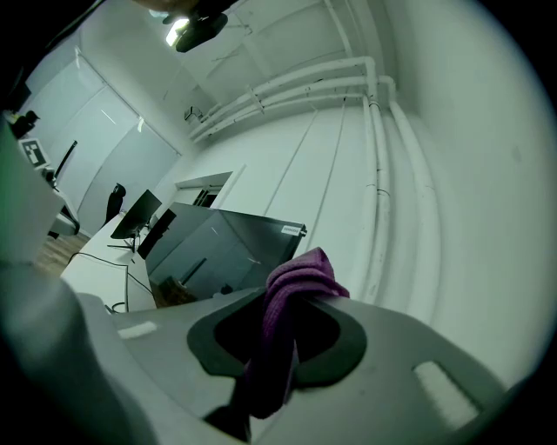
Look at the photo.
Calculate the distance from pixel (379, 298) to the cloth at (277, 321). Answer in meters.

approximately 0.454 metres

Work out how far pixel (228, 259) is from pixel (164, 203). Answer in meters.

approximately 3.306 metres

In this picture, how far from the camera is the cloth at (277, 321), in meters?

approximately 0.087 metres

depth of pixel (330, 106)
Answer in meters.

approximately 1.142 metres

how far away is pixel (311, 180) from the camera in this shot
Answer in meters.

approximately 0.733 metres

